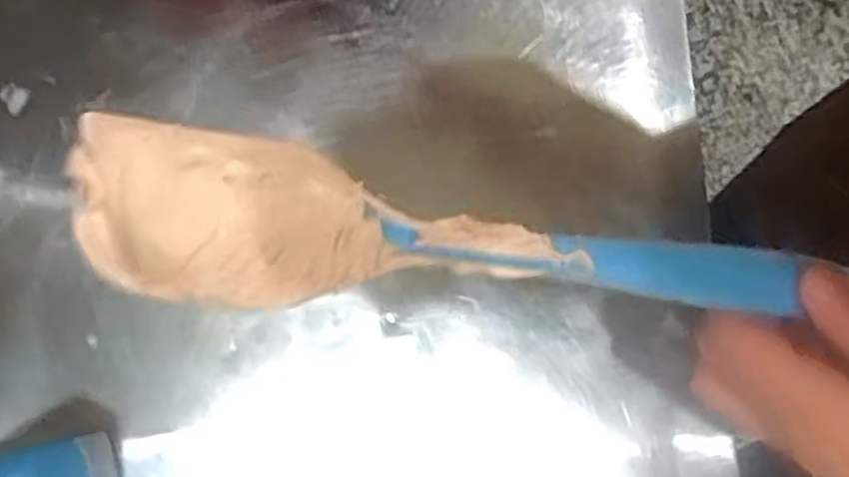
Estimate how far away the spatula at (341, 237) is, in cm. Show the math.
Edges: (74, 194), (804, 311)
True size ≈ 23.6 cm
Size in pixels = √((804 − 74)² + (311 − 194)²) = 739 px
Focal length ≈ 740 px
Distance = focal length × true size / size in pixels = 740 × 23.6 / 739 = 23.6 cm
